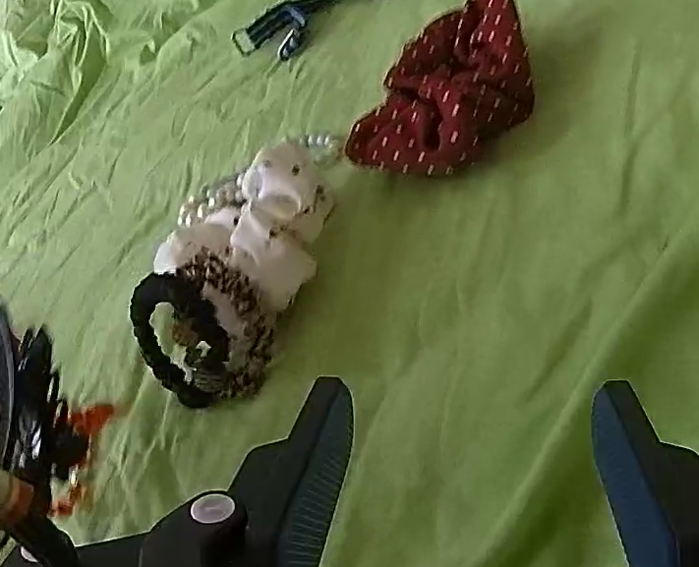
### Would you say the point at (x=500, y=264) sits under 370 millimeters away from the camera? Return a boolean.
true

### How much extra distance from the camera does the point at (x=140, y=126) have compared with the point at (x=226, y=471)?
roughly 244 millimeters

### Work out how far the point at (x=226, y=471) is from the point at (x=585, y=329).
roughly 134 millimeters

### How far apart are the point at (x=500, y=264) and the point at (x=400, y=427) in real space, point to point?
roughly 61 millimeters

